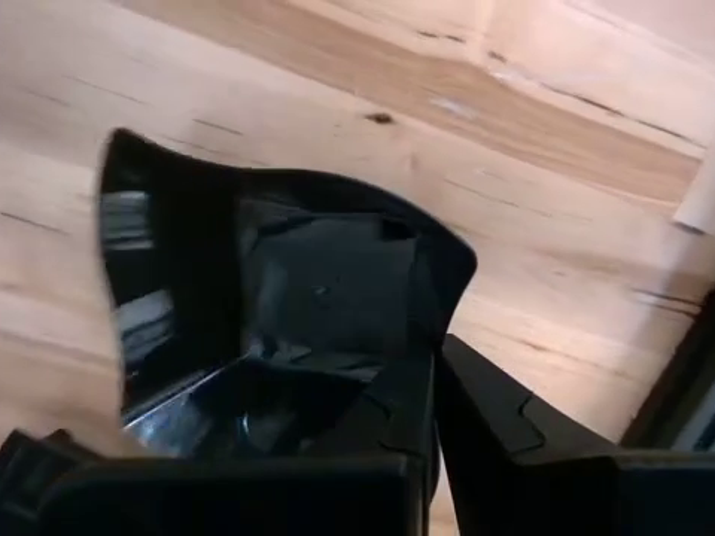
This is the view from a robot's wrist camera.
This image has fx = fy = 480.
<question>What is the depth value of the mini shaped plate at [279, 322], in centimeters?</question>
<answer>14.5</answer>
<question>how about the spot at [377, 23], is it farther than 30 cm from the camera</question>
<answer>nope</answer>
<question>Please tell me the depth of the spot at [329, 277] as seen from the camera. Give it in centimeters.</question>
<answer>13.8</answer>
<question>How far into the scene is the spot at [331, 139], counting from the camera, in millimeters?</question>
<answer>135</answer>
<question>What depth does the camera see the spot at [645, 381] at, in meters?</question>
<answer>0.163</answer>
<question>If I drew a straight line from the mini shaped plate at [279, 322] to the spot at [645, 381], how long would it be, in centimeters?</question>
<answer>12.8</answer>
